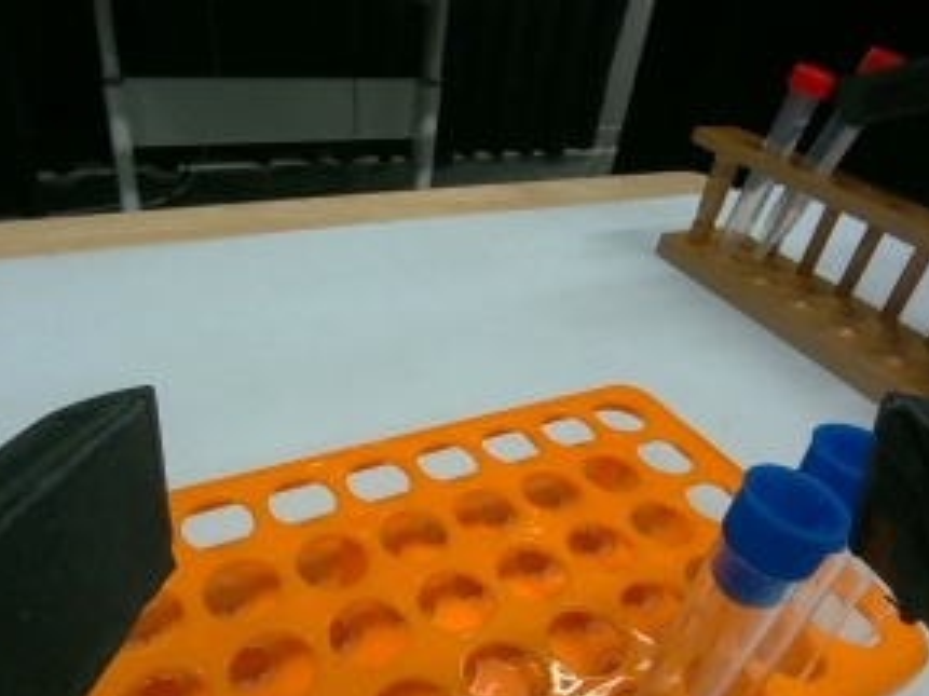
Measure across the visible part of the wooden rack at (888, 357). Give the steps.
Real span ≈ 8.9 cm
Edge pixels: (849, 380), (920, 209)
Apparent span = √((920 − 849)² + (380 − 209)²) = 185 px
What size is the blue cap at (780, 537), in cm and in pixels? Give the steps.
Real span ≈ 1.7 cm
Edge pixels: (762, 574), (811, 476)
Apparent span = √((811 − 762)² + (574 − 476)²) = 110 px
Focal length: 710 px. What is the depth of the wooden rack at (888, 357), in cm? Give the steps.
Depth = focal length × real span / apparent span = 710 × 8.9 / 185 = 34.2 cm
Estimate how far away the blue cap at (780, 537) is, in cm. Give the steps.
Depth = focal length × real span / apparent span = 710 × 1.7 / 110 = 11.0 cm
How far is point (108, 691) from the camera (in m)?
0.141
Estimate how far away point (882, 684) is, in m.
0.165
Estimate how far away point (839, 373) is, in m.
0.373
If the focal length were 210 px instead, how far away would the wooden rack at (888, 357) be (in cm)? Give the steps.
Depth = focal length × real span / apparent span = 210 × 8.9 / 185 = 10.1 cm
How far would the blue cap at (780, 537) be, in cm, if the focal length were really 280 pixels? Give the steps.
Depth = focal length × real span / apparent span = 280 × 1.7 / 110 = 4.3 cm
